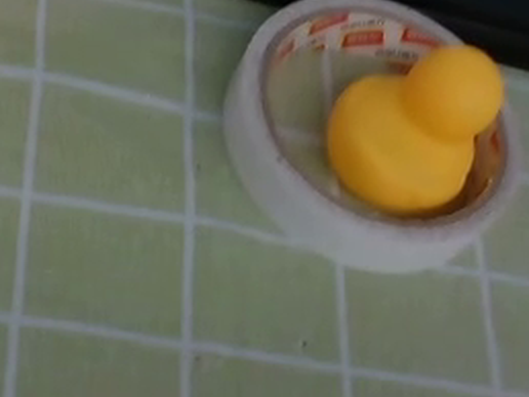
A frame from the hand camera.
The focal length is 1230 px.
How wide is the yellow duck, for grasping purposes? In centimeters, please. Just the number. -> 4.5
what depth is the yellow duck at
In centimeters, please. Just the number. -> 39.3
